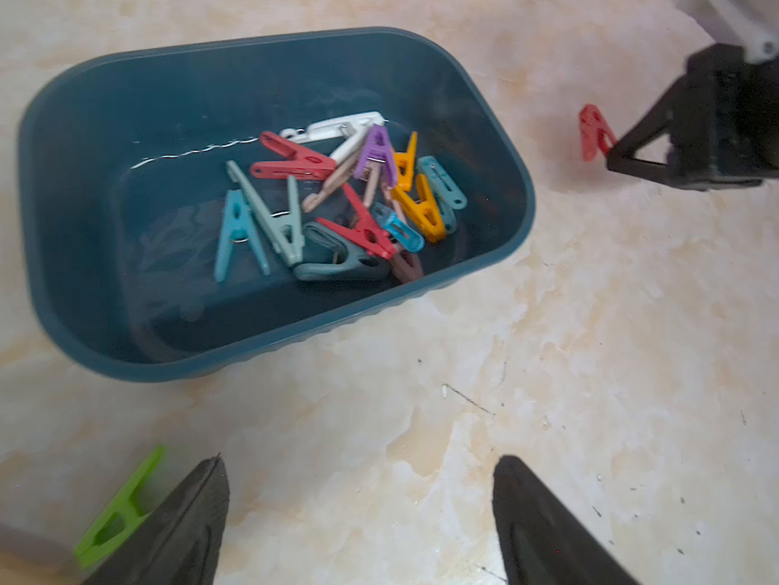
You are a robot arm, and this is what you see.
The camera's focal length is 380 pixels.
If I nudge the dozen tangled pegs away from the green peg, which way does it travel in the photo, right or left?
A. right B. left
A

An arrow in the image starts at the dozen tangled pegs and ends at the green peg. Ignoring vertical movement, which way does it point, left or right?
A. right B. left
B

Trimming the image upward from its lower edge, which of the dozen tangled pegs or the green peg is the last to be trimmed off?
A. the green peg B. the dozen tangled pegs
B

